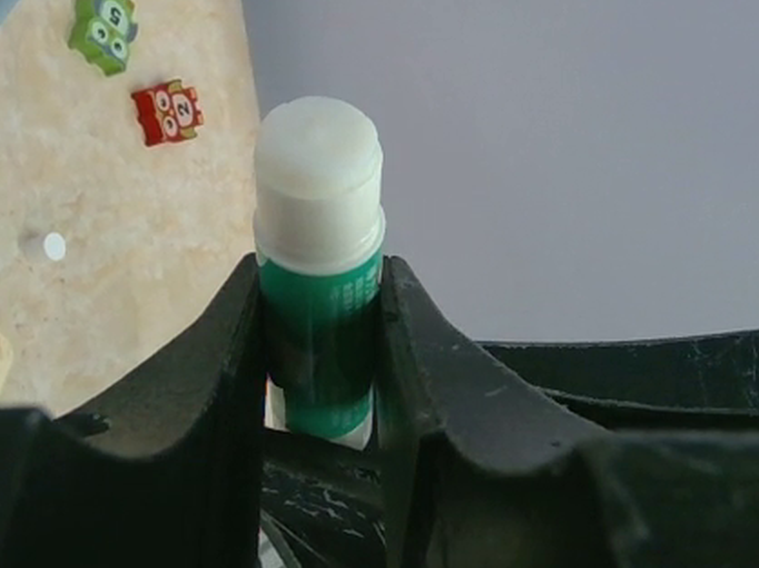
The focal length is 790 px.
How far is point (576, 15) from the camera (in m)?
0.770
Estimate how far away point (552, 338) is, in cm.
77.5
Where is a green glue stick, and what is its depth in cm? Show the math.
Location: (320, 225)
Edges: (260, 271), (380, 271)
Span in the image = 380 - 260 = 120 px
True span ≈ 1.8 cm
Distance = focal length × true span / span in the image = 790 × 1.8 / 120 = 11.8 cm
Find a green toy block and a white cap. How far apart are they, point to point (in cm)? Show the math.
Green toy block: at (106, 26), depth ≈ 63.8 cm
White cap: at (320, 149), depth ≈ 10.7 cm
Offset across the image ≈ 21.2 cm
Depth offset = 63.8 - 10.7 = 53.1 cm
Total distance = √(offset across the image² + depth offset²) = √(21.2² + 53.1²) = 57.2 cm
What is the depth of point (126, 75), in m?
0.676
